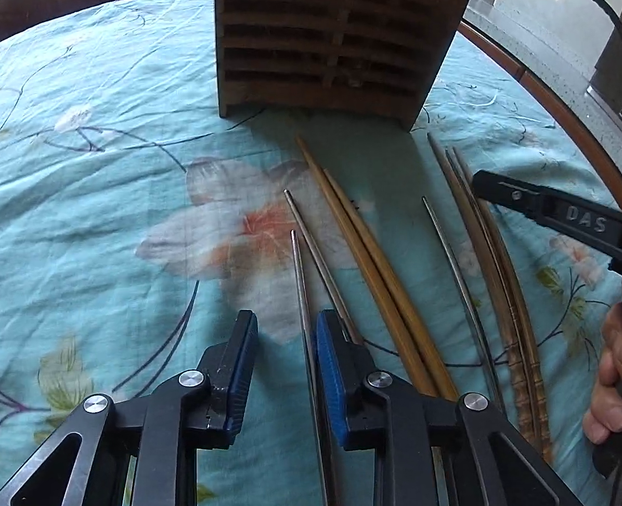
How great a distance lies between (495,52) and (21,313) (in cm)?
69.0

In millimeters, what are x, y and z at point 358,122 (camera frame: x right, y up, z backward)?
(35, 91, -212)

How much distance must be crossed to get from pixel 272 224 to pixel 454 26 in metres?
0.166

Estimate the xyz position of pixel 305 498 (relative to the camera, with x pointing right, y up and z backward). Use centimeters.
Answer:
(0.0, -9.3, -9.6)

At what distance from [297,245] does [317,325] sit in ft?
0.140

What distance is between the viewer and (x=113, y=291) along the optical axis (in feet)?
0.395

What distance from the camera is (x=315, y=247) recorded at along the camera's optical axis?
0.153m

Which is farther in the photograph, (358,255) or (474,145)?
(474,145)

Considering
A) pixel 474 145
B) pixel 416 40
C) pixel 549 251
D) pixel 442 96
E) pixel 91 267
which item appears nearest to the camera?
pixel 91 267

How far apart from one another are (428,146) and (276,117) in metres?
0.111

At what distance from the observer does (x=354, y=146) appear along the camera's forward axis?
7.75 inches

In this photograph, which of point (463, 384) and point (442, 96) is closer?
point (463, 384)

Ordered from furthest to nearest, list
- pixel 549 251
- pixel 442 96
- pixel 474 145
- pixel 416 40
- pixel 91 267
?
pixel 442 96 → pixel 474 145 → pixel 549 251 → pixel 416 40 → pixel 91 267

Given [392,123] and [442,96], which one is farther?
[442,96]

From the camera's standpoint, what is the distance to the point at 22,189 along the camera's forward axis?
0.132 m

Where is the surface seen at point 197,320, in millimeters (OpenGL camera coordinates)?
(-46, -28, -123)

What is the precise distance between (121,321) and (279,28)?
169 mm

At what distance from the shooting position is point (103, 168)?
152mm

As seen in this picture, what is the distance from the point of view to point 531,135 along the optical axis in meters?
0.274

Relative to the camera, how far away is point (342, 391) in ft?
0.243

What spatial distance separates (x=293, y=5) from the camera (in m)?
0.134

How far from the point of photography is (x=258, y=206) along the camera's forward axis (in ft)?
0.520

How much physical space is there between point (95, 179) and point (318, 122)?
0.476 ft
